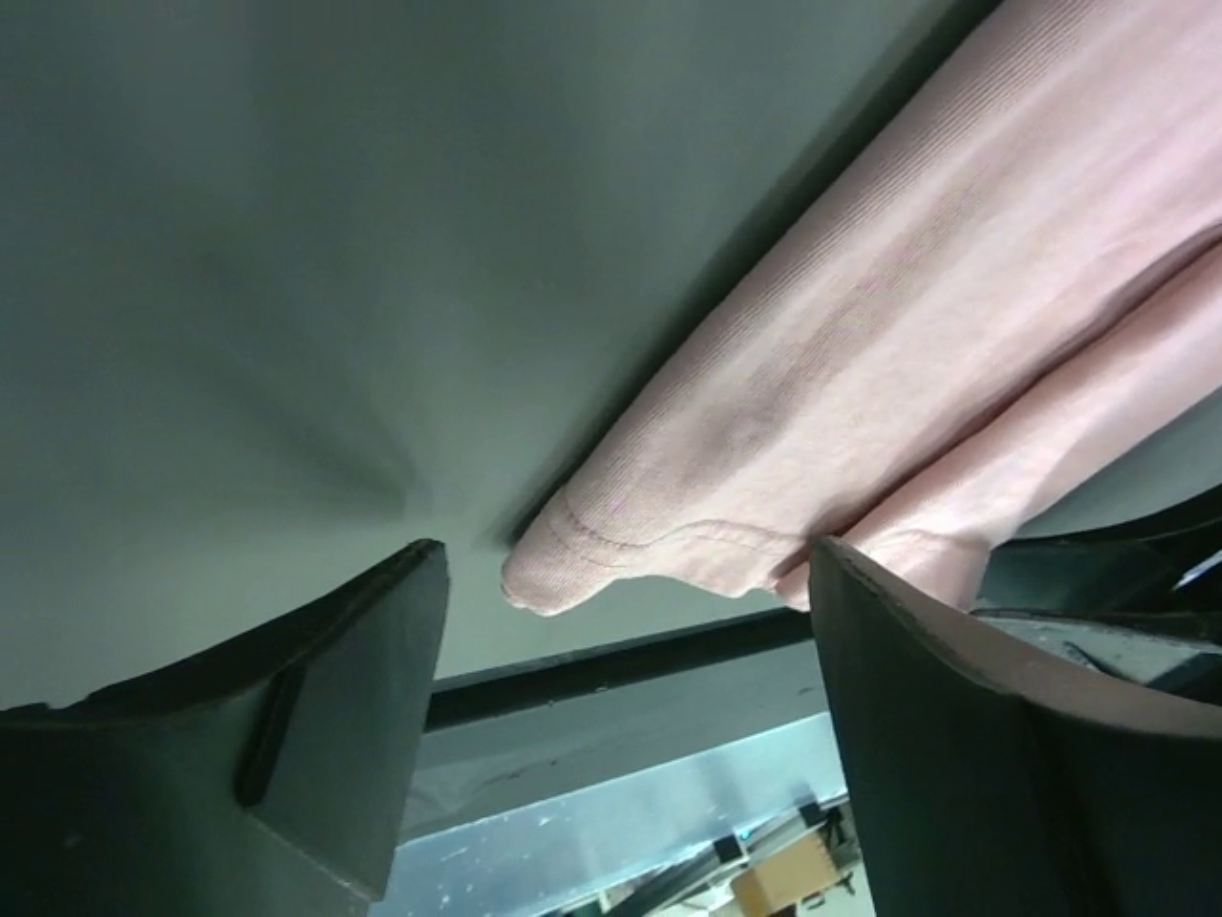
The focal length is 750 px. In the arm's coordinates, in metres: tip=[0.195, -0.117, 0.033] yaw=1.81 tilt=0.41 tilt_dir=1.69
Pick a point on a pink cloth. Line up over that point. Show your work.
Pink cloth: at (990, 310)
Spot straight below the gripper: (600, 504)
Offset right in the image ~ 0.098 m
Offset up in the image ~ 0.014 m
Image right, in the arm's axes = (cos(yaw), sin(yaw)) = (cos(1.81), sin(1.81)) = (-0.237, 0.972)
Image up, in the arm's axes = (-sin(yaw), cos(yaw)) = (-0.972, -0.237)
Move = offset right * image right + offset up * image up = 0.098 * (-0.237, 0.972) + 0.014 * (-0.972, -0.237) = (-0.037, 0.092) m
New position = tip + move = (0.195, -0.117) + (-0.037, 0.092) = (0.158, -0.025) m
Distance to move = sqrt((-0.037)**2 + 0.092**2) = 0.099 m
Lined up to begin with (within 0.02 m)? 0.099 >= 0.02, so no
